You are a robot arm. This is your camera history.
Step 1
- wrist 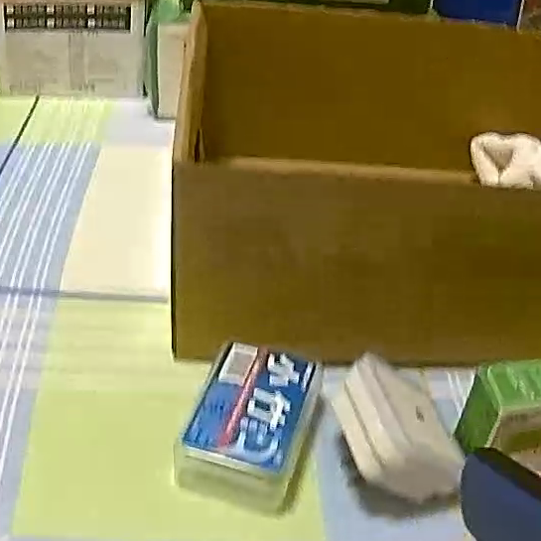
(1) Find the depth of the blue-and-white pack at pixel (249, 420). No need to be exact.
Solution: 35 cm.
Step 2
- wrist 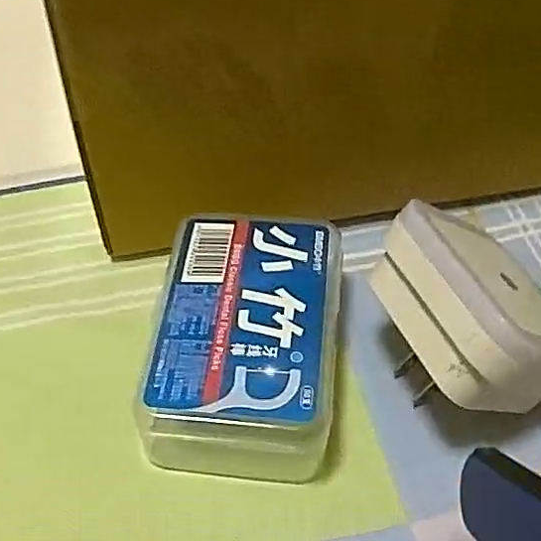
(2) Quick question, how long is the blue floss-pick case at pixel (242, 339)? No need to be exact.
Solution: 8 cm.
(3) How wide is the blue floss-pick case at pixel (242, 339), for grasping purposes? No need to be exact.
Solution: 5 cm.
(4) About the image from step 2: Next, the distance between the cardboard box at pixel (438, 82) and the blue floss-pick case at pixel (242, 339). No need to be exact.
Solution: 11 cm.
